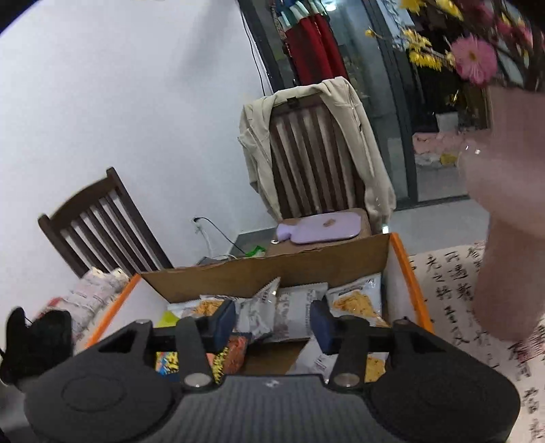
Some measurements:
Not the pixel distance, the real one: how far is the spot at [222, 263] from the spot at [206, 173]?
a) 833 millimetres
b) 1432 millimetres
c) 485 millimetres
d) 2461 millimetres

b

Give me the range from the camera to the spot at [142, 162].
a) 1065 millimetres
b) 2148 millimetres

a

Let me know the depth of the spot at [449, 287].
a) 220 millimetres
b) 461 millimetres
c) 105 millimetres

a

Is the spot at [206, 173] set back farther from the camera than the spot at [191, 249]?
a) Yes
b) No

a

Identify whichever of the spot at [458, 192] and the spot at [317, 111] lies farther from the camera.
a) the spot at [458, 192]
b) the spot at [317, 111]

a

What's the distance from my viewpoint to the spot at [222, 263]?
a) 27 millimetres
b) 129 millimetres
c) 59 millimetres
d) 281 millimetres

d

